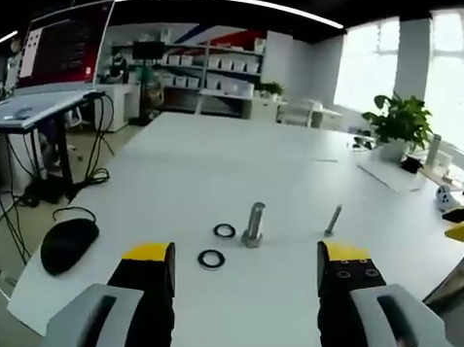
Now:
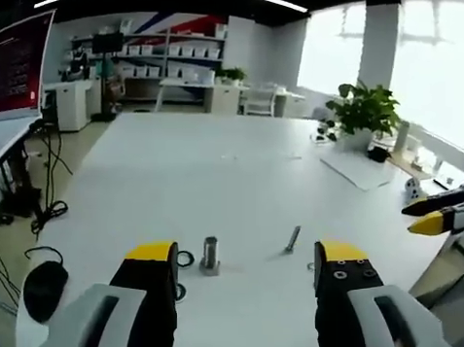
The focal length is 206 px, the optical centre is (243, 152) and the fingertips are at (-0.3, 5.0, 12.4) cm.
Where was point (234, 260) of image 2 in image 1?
[275, 236]
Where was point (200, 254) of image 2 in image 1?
[244, 226]
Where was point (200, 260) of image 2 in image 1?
[243, 232]
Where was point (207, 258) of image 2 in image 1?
[251, 229]
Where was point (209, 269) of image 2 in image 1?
[251, 240]
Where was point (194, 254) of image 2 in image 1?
[235, 227]
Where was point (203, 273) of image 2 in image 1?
[245, 244]
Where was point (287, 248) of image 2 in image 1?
[327, 230]
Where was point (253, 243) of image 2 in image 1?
[293, 224]
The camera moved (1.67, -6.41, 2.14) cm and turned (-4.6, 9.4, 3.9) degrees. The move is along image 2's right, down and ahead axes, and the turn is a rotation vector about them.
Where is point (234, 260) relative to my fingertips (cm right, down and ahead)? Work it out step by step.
Same point in image 1: (275, 236)
Lens distortion: too large to triangulate
Estimated depth ≈ 30.1 cm
Right of the camera ≈ -1.4 cm
Down from the camera ≈ 17.4 cm
From the fingertips = (right, down, depth) - fingertips = (-1.4, 17.4, 30.1) - (-0.3, 5.0, 12.4) = (-1.1, 12.4, 17.7) cm
If I closed now, would that point be between the fingertips? no
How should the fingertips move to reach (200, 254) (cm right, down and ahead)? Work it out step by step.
Same point in image 1: (244, 226)
Lens distortion: too large to triangulate
Estimated depth ≈ 30.2 cm
Right of the camera ≈ -7.0 cm
Down from the camera ≈ 16.6 cm
From the fingertips = (right, down, depth) - fingertips = (-7.0, 16.6, 30.2) - (-0.3, 5.0, 12.4) = (-6.7, 11.6, 17.8) cm
If I closed now, would that point be between the fingertips? no
